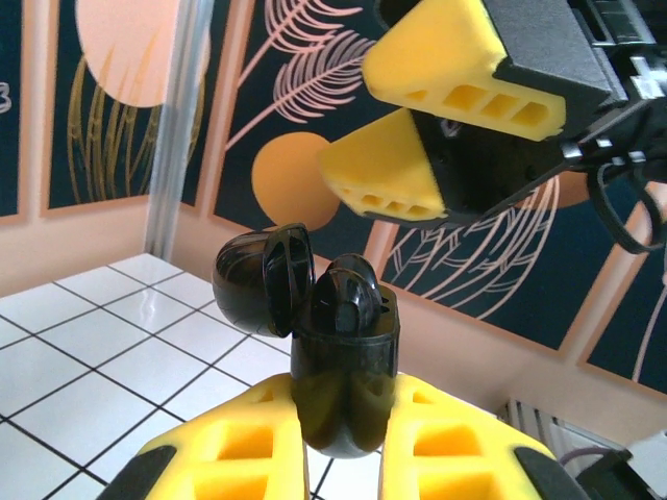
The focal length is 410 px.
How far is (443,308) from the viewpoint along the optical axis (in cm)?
70.3

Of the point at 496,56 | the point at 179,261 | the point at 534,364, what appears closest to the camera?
the point at 496,56

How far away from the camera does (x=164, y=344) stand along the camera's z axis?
57.3 cm

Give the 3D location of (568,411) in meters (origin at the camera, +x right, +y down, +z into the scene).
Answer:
(0.391, 0.264, 0.674)

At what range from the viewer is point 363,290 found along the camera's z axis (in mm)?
75

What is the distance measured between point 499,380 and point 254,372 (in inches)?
16.39

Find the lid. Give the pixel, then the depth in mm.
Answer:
[262, 282], 74 mm

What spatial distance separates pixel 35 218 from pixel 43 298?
116mm

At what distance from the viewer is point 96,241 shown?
0.71 meters

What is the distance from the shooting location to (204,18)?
0.71 m

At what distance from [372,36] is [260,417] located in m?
0.68

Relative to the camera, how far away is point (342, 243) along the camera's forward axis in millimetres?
736

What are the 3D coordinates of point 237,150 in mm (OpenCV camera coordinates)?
(-174, -188, 758)

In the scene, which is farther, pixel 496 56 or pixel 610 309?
pixel 610 309

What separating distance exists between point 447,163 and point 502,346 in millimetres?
571

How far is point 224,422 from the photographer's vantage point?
0.07 m

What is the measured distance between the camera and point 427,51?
0.12 metres

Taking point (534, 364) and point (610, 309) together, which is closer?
point (610, 309)
